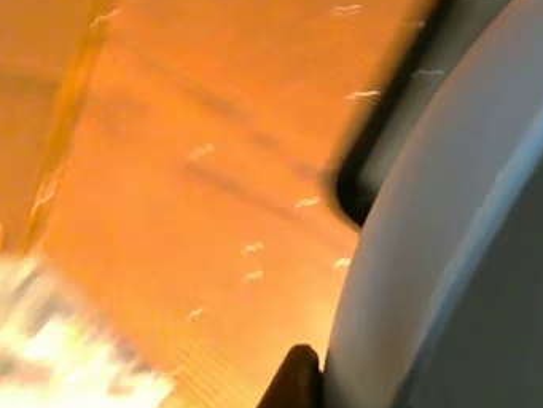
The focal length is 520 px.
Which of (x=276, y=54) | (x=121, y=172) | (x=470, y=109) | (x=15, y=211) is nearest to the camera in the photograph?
(x=470, y=109)

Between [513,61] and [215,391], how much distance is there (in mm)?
464

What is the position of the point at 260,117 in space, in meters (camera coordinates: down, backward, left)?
(-0.073, -0.438, 0.008)

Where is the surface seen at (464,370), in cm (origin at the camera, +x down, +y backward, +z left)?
(3.7, -11.0, -4.2)

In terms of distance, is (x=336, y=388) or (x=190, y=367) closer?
(x=336, y=388)

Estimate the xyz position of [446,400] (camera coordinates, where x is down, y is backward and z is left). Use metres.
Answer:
(0.043, -0.110, -0.038)

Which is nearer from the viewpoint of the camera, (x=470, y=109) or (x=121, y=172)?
(x=470, y=109)

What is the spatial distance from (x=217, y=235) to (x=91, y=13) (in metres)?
0.266

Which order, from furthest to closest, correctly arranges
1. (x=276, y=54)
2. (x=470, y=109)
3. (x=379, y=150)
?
1. (x=276, y=54)
2. (x=379, y=150)
3. (x=470, y=109)

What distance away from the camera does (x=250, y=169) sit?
0.446m

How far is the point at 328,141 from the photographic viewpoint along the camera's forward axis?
0.400m

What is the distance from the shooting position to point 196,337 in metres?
0.492

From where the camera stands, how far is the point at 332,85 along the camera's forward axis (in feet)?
1.301

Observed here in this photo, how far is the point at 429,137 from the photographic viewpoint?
0.075m

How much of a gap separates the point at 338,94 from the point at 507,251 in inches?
12.04

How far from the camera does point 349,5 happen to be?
386 mm

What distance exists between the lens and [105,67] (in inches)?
21.57

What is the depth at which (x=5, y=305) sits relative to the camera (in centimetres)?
65.7

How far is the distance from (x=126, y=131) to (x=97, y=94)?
0.193 ft

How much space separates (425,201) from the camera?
0.068 meters

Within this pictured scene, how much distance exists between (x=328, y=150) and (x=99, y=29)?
11.65 inches

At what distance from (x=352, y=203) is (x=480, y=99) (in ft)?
1.062

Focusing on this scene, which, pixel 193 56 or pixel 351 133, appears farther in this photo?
pixel 193 56
